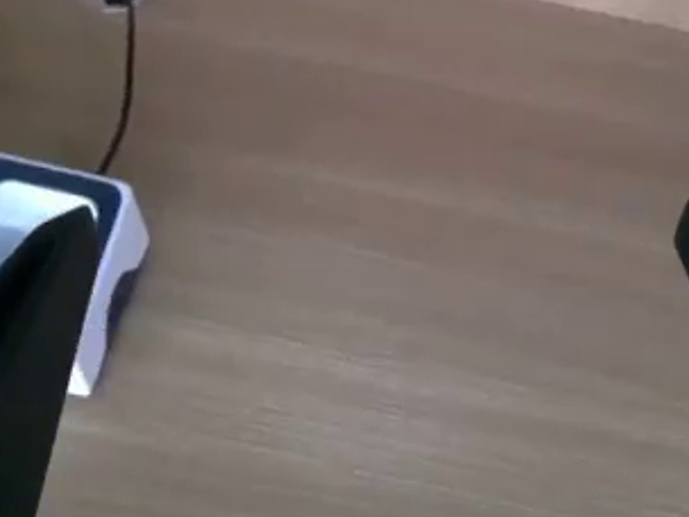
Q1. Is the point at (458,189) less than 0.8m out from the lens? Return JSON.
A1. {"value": true}

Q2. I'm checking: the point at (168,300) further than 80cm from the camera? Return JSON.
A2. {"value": false}

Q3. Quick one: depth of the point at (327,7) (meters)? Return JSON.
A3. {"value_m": 0.584}

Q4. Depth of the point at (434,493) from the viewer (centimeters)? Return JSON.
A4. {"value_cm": 42.5}

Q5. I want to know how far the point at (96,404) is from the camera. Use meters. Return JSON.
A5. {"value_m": 0.425}

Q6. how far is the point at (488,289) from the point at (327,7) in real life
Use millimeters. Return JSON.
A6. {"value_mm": 261}

